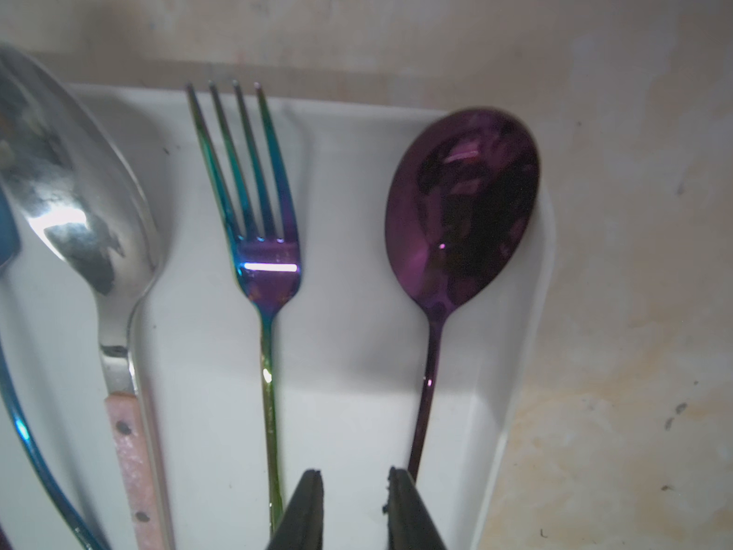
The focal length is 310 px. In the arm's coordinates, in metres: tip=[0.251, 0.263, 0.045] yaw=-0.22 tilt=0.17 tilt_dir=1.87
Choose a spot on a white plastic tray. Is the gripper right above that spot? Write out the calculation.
White plastic tray: pixel (530, 348)
Spot straight below the gripper: (380, 407)
Error right in the picture ≈ 0.051 m
Error up in the picture ≈ 0.025 m
Picture right, in the arm's axes = (cos(yaw), sin(yaw)) = (cos(-0.22), sin(-0.22)) = (0.976, -0.218)
Picture up, in the arm's axes = (-sin(yaw), cos(yaw)) = (0.218, 0.976)
Move = error right × picture right + error up × picture up = 0.051 × (0.976, -0.218) + 0.025 × (0.218, 0.976) = (0.055, 0.013) m
Goal = tip + move = (0.251, 0.263) + (0.055, 0.013) = (0.306, 0.276) m
Length of the move = √(0.055² + 0.013²) = 0.057 m
Lined up (within 0.02 m)? 0.057 ≥ 0.02, so no
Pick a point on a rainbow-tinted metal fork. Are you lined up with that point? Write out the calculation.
Rainbow-tinted metal fork: pixel (264, 270)
Spot straight below the gripper: (380, 407)
Error right in the picture ≈ -0.037 m
Error up in the picture ≈ 0.051 m
Picture right, in the arm's axes = (cos(yaw), sin(yaw)) = (cos(-0.22), sin(-0.22)) = (0.976, -0.218)
Picture up, in the arm's axes = (-sin(yaw), cos(yaw)) = (0.218, 0.976)
Move = error right × picture right + error up × picture up = -0.037 × (0.976, -0.218) + 0.051 × (0.218, 0.976) = (-0.025, 0.058) m
Goal = tip + move = (0.251, 0.263) + (-0.025, 0.058) = (0.226, 0.321) m
Length of the move = √((-0.025)² + 0.058²) = 0.063 m
Lined up (within 0.02 m)? 0.063 ≥ 0.02, so no
